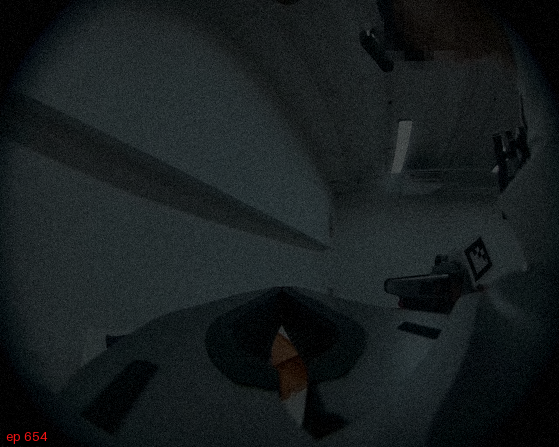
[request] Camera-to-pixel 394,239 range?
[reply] 2.6m.
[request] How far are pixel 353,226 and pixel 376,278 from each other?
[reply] 1.4m.
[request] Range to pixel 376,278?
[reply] 2.6m.
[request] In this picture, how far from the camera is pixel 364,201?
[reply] 3.3m.
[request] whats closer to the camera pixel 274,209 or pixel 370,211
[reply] Pixel 274,209.
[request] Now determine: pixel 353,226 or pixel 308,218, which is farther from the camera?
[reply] Pixel 353,226.
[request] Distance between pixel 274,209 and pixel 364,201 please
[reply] 3.3m.
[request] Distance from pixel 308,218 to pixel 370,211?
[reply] 2.4m.
